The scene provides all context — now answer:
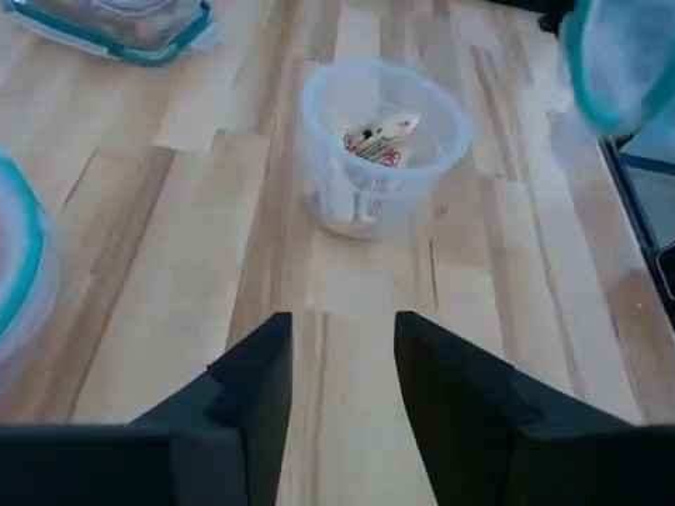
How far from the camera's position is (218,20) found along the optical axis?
0.477m

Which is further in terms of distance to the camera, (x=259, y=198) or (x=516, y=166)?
(x=516, y=166)

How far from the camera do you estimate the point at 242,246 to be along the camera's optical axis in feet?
1.032

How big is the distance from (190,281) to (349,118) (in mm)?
167

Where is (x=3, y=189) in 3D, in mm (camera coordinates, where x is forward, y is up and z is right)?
(205, 31, -159)

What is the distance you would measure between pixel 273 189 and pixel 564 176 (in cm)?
27.3

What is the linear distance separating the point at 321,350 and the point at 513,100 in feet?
1.204

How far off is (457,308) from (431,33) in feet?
1.242

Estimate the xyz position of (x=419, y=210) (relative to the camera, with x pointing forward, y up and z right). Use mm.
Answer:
(372, 34, 65)

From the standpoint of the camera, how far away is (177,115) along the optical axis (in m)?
0.379

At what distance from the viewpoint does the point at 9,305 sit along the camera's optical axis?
177mm

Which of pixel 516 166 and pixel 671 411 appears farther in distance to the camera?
pixel 516 166

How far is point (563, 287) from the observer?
35.4cm

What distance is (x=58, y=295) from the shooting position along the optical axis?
0.866 ft

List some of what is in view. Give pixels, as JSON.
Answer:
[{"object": "blue-rimmed lid", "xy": [637, 58]}]

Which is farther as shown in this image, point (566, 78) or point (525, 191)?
point (566, 78)

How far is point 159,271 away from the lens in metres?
0.289

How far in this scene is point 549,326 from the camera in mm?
329
